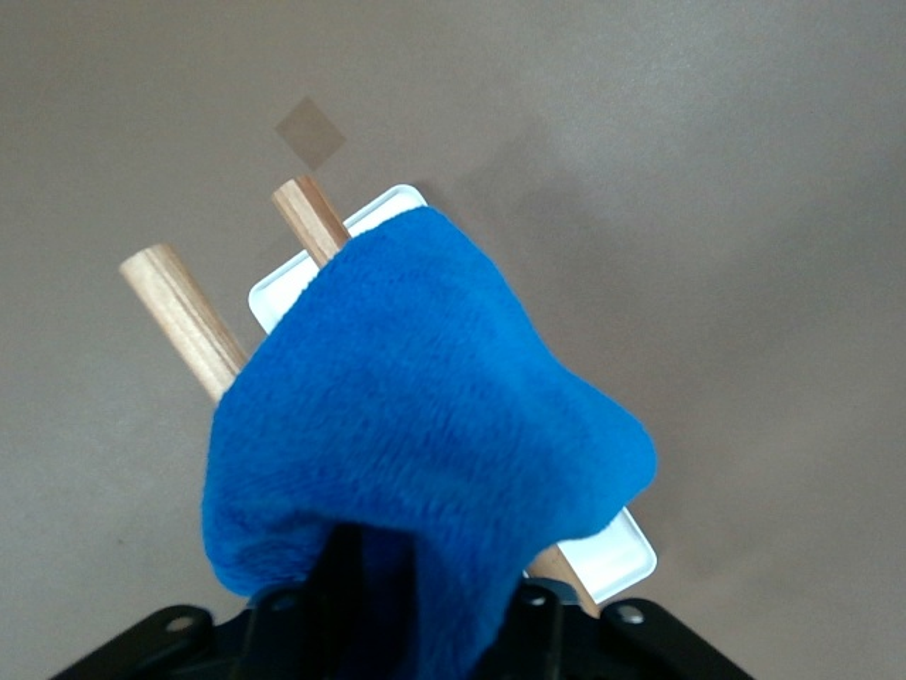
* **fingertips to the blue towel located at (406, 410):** 6.6 centimeters
